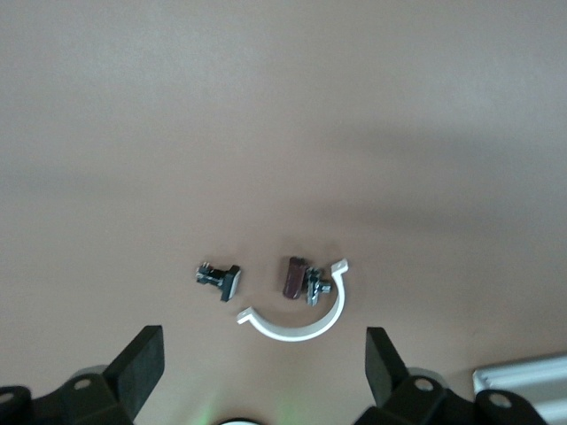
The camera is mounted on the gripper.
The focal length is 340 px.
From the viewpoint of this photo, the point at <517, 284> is 55.4 cm away.
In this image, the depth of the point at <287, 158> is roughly 48.7 cm.
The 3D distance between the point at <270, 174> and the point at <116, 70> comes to 24.5 cm.
